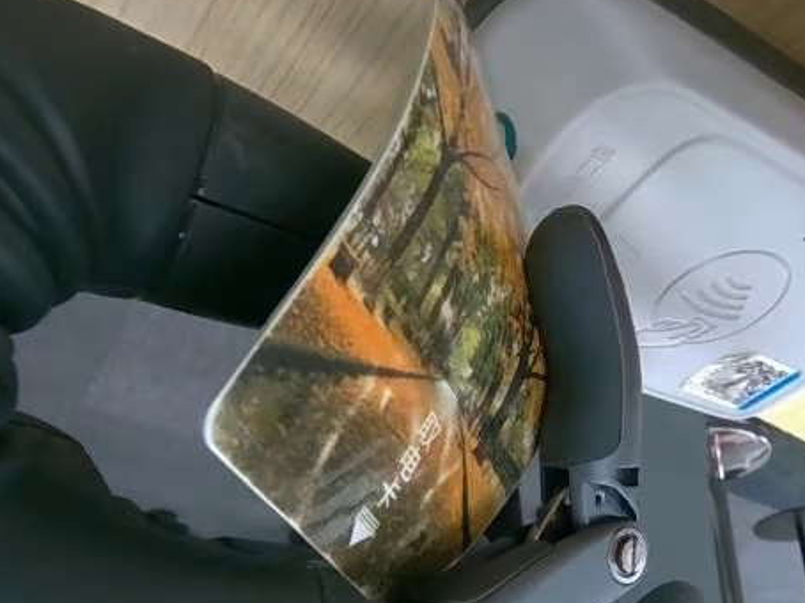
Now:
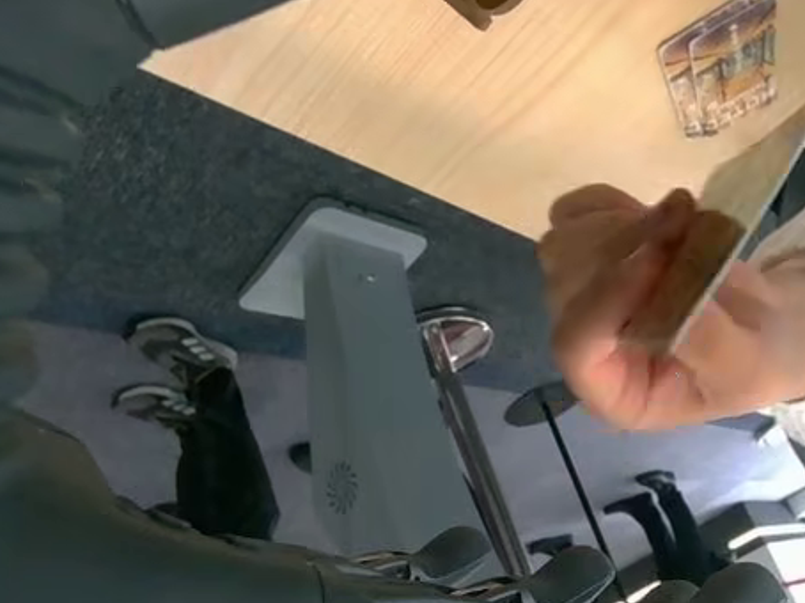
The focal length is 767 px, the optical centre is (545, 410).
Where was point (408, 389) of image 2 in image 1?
[688, 513]
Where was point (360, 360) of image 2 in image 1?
[647, 474]
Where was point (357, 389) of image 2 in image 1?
[639, 504]
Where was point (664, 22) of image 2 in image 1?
out of view
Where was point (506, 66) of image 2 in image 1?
out of view
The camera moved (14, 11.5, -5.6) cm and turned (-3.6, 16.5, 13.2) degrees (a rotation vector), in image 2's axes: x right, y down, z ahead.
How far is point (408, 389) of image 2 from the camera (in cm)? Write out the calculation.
Same point in image 1: (688, 513)
Lens distortion: small
Corrected for the turn = (688, 513) rotated by (3.6, -16.5, -13.2) degrees = (481, 454)
Disparity in x = 481 - 408 = 73 px
Pixels from centre = 481 - 545 = -64 px
Depth = (focal length · move right - pixels from centre · move ahead) / disparity = (767 · 14 - (-64) · (-5.6)) / 73 = (10738 - 358.4) / 73 = 10379.6 / 73 = 142.2 cm
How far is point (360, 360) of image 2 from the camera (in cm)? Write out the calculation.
Same point in image 1: (647, 474)
Lens distortion: small
Corrected for the turn = (647, 474) rotated by (3.6, -16.5, -13.2) degrees = (433, 426)
Disparity in x = 433 - 360 = 73 px
Pixels from centre = 433 - 545 = -112 px
Depth = (focal length · move right - pixels from centre · move ahead) / disparity = (767 · 14 - (-112) · (-5.6)) / 73 = (10738 - 627.2) / 73 = 10110.8 / 73 = 138.5 cm
